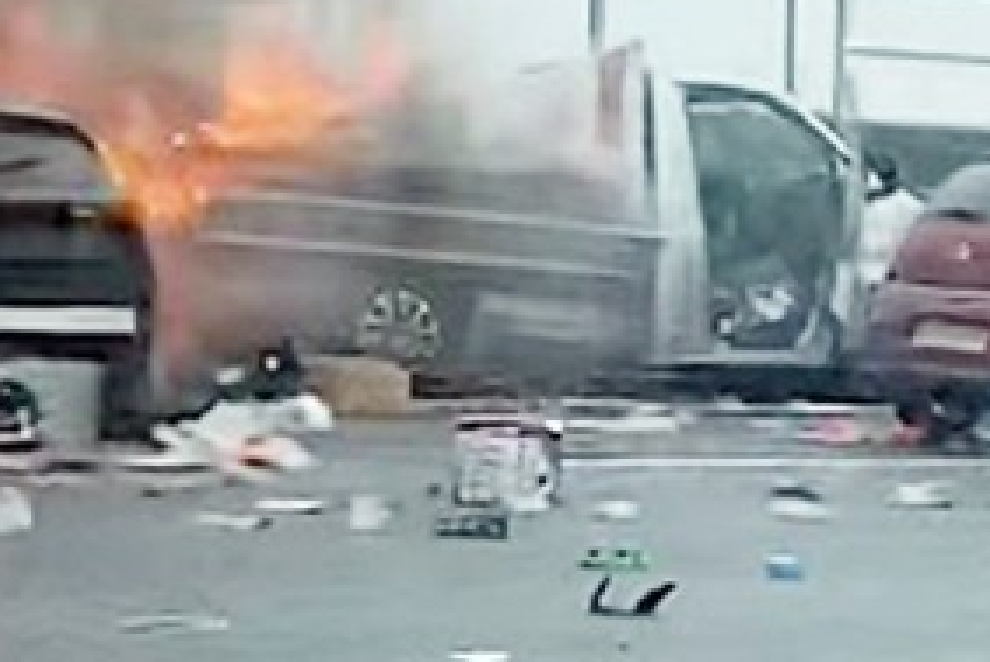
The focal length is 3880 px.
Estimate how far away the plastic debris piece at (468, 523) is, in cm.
1213.3
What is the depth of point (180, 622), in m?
9.539
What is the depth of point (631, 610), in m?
10.215
